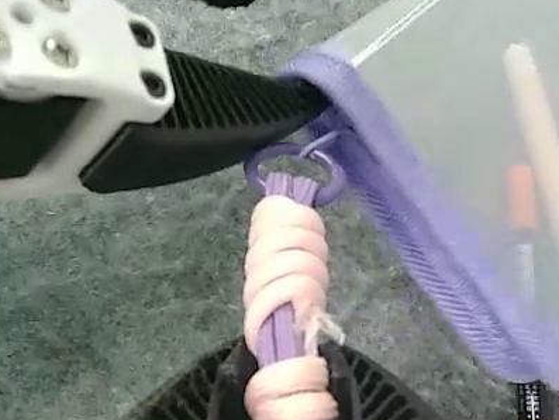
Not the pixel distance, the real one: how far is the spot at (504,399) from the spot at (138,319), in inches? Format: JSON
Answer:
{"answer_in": 5.2}
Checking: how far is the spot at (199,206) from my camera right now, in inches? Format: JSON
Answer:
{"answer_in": 9.4}
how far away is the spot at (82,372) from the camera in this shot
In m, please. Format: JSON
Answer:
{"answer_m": 0.219}
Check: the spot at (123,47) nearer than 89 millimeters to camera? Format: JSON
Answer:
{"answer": false}
